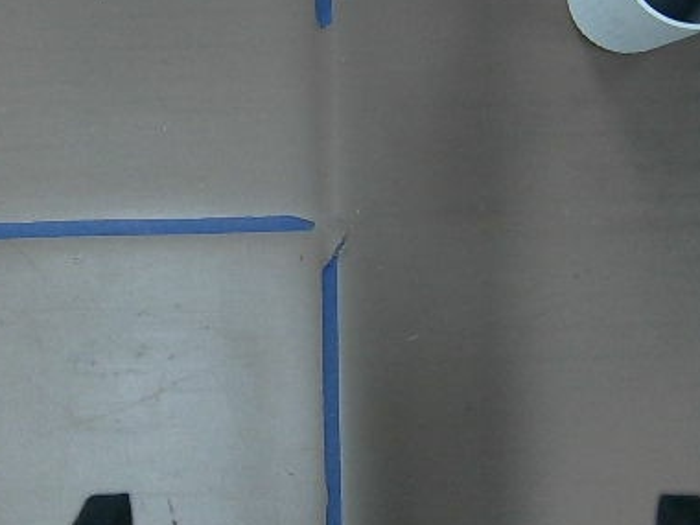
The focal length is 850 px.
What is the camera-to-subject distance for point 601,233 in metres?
0.539

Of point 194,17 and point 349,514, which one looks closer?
point 194,17

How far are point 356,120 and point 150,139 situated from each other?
12.9 centimetres

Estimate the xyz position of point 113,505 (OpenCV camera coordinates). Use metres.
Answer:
(-0.039, 0.040, 0.141)

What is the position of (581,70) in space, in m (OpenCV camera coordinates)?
(0.142, -0.118, 0.530)

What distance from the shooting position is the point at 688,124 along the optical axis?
1.756 feet

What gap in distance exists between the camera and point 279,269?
534 millimetres

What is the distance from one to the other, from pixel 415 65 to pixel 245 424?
249mm

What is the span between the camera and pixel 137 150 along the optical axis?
0.524 meters

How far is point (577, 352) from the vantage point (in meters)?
0.546

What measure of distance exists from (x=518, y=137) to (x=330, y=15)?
13.8 centimetres

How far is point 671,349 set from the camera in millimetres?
548

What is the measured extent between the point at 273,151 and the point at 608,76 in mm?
211

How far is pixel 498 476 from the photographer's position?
1.810 ft

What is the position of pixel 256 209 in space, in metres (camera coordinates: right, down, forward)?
(-0.058, -0.033, 0.530)

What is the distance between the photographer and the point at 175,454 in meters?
0.543

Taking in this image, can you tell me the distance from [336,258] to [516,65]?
163 mm

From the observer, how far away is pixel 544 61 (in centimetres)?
52.9

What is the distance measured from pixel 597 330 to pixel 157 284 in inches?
10.93
